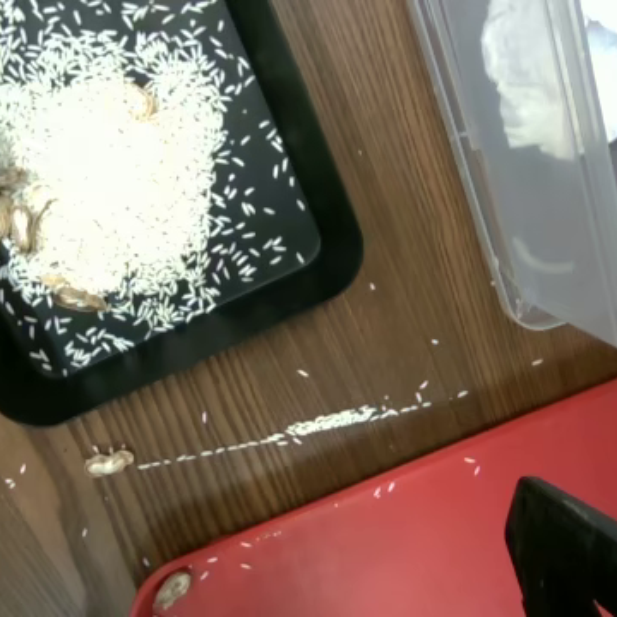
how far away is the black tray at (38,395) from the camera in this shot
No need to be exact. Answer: 285mm
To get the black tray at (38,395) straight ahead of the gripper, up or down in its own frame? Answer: down
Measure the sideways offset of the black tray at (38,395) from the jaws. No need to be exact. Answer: 104mm to the left
